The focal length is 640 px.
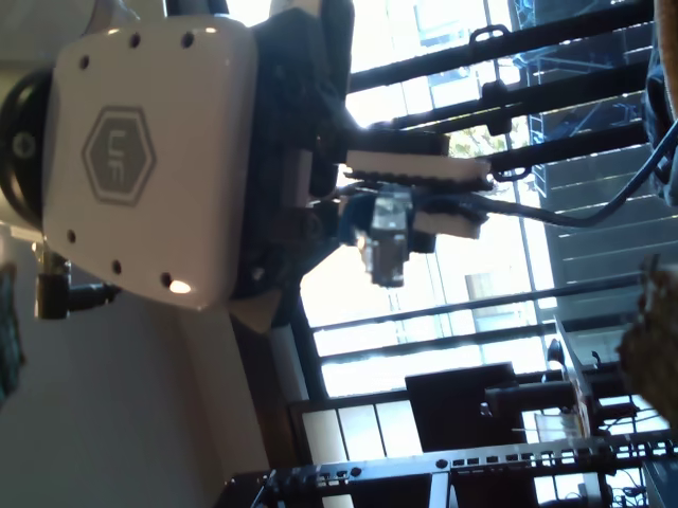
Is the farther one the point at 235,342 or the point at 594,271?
the point at 594,271

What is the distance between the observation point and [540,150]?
244.4 centimetres

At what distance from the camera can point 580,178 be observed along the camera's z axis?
3.150m

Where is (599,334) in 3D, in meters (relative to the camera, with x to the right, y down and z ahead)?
(1.085, 0.318, 2.684)

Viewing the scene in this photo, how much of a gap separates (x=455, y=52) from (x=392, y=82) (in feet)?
0.821

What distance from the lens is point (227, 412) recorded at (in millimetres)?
2552

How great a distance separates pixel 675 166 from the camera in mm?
1821

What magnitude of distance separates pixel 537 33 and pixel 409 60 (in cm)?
46.3

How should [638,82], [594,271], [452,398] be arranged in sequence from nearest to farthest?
[452,398], [638,82], [594,271]

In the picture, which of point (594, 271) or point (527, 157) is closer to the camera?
point (527, 157)

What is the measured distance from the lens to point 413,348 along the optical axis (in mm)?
2694

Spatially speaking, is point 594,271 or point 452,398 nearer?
point 452,398

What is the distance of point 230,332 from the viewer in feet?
8.257

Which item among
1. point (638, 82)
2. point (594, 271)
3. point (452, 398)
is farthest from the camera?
point (594, 271)

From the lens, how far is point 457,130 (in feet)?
8.291

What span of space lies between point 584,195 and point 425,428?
166.8cm

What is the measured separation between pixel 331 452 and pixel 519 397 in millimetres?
1021

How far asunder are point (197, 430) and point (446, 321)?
1.097 metres

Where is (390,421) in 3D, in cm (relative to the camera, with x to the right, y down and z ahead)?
(21.5, 65.3, 257.9)

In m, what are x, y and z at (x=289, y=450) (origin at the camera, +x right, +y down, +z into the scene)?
(-0.189, 0.777, 2.615)

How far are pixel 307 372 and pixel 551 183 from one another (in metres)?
1.512

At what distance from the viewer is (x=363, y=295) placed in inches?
107.86

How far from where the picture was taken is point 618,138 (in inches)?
94.76
